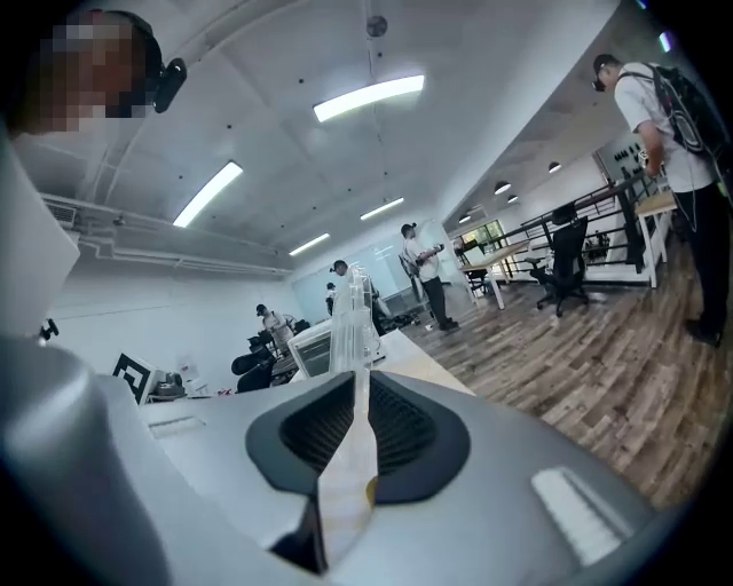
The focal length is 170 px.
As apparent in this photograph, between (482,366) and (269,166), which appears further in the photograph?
(269,166)

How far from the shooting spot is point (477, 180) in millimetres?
2625

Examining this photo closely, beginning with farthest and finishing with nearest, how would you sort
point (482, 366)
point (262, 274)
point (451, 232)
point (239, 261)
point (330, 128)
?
point (451, 232) > point (262, 274) > point (239, 261) > point (330, 128) > point (482, 366)

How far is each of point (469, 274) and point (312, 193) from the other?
4.01m

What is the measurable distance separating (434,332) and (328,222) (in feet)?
15.05

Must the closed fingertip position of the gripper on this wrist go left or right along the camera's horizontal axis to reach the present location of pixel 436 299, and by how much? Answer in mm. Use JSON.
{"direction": "right", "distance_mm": 1144}

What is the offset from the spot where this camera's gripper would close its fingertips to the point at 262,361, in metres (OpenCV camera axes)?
(-0.832, 0.553, 1.157)

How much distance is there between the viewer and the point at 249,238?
4.19 metres

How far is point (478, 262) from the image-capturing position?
249.2 centimetres

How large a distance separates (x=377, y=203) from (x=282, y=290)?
13.999 ft

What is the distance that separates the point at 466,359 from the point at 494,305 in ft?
4.76

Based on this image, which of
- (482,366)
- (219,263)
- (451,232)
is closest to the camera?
(482,366)

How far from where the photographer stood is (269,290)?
4.93 meters

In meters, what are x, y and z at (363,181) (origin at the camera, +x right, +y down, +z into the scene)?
(-0.008, -2.739, 4.041)

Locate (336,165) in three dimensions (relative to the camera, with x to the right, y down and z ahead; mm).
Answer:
(-575, -2547, 3140)

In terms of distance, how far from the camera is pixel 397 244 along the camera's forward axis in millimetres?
5166

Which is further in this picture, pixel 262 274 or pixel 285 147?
pixel 262 274

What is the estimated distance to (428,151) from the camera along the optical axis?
3.54 meters

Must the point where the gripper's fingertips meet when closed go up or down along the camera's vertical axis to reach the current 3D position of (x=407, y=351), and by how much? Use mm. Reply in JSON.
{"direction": "down", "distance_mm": 250}

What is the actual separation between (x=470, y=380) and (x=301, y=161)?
4010 millimetres

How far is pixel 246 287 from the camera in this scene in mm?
4122

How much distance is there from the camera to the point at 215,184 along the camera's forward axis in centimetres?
138.2

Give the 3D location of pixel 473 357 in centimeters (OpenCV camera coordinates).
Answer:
(112.1, 71.2, 153.8)

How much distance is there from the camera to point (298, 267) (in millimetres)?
5806

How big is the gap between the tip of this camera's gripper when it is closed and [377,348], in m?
0.73

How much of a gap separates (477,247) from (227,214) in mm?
4916

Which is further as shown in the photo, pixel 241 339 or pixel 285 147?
pixel 241 339
